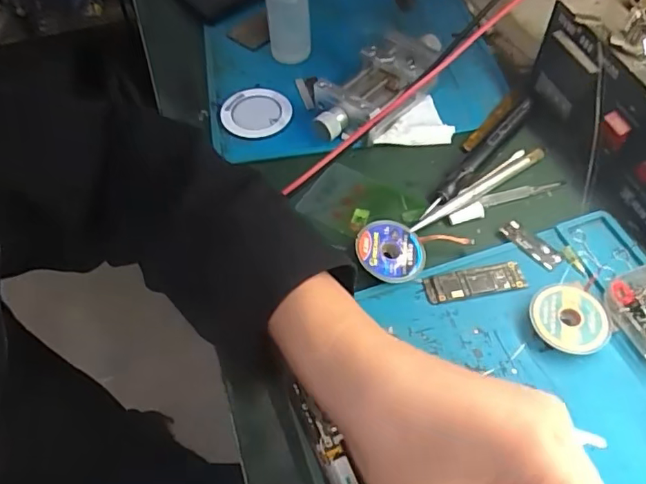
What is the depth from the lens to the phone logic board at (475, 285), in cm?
34.3
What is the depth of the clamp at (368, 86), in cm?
43.9
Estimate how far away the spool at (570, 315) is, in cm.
32.2
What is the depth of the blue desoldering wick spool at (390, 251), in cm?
35.4
